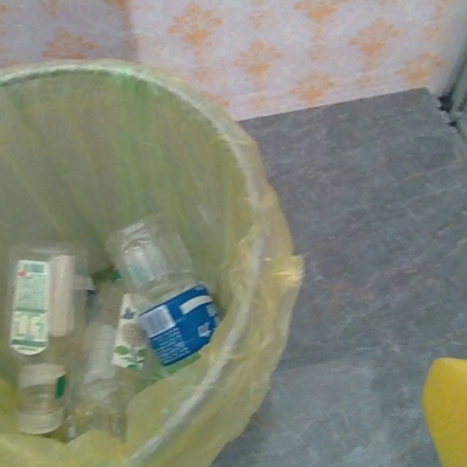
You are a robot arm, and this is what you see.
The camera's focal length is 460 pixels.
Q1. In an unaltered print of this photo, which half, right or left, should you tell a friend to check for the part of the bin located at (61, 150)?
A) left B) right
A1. A

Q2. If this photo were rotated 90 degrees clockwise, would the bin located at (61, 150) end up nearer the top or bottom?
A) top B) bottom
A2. A

